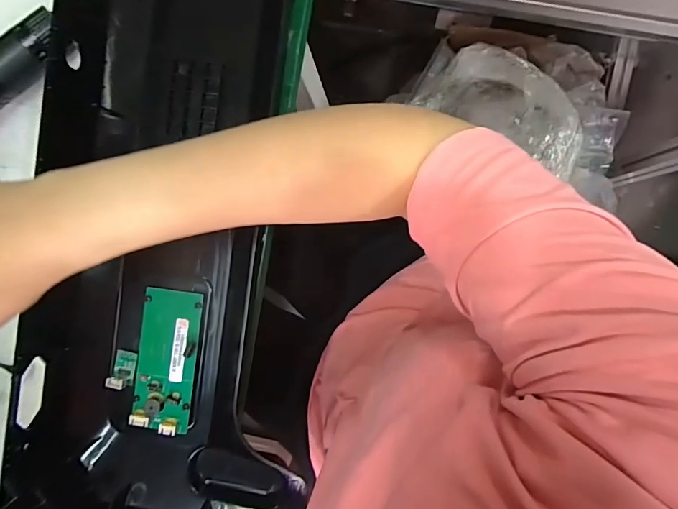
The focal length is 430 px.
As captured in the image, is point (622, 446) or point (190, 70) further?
point (190, 70)

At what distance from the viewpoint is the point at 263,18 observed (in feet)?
1.114

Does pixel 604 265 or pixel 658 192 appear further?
pixel 658 192

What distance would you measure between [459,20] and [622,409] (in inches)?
38.52

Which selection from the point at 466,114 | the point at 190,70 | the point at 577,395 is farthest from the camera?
the point at 466,114

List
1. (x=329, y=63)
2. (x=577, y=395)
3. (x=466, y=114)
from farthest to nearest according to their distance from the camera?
1. (x=329, y=63)
2. (x=466, y=114)
3. (x=577, y=395)

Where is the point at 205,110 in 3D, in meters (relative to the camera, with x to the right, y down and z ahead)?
(-0.104, -0.112, 0.336)

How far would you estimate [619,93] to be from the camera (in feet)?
3.156

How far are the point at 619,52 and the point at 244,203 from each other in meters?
1.070

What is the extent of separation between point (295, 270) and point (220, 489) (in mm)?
299

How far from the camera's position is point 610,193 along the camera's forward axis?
0.844 metres

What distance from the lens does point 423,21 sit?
1.003m

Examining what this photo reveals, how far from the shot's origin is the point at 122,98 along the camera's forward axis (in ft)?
1.050

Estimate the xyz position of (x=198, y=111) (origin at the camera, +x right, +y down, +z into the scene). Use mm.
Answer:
(-109, -111, 336)

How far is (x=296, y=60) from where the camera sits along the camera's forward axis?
1.125 ft

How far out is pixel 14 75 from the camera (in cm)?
32.9

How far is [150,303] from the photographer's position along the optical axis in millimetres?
335

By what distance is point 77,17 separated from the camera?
28.9 centimetres

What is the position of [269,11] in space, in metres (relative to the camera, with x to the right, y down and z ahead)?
(-0.054, -0.191, 0.339)

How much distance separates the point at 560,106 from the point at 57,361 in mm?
825

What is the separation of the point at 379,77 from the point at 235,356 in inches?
35.97

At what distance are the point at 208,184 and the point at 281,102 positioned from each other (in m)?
0.131

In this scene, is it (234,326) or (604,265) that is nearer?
(604,265)
